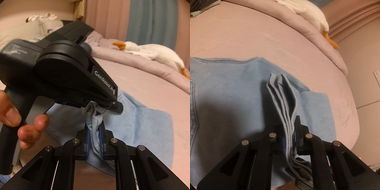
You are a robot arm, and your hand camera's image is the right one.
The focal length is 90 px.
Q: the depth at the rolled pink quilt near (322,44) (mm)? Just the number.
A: 438
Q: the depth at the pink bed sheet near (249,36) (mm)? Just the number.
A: 153
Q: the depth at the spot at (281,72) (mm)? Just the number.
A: 162
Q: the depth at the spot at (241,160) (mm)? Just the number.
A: 42
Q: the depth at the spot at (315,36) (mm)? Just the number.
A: 393
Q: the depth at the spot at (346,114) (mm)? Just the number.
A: 336
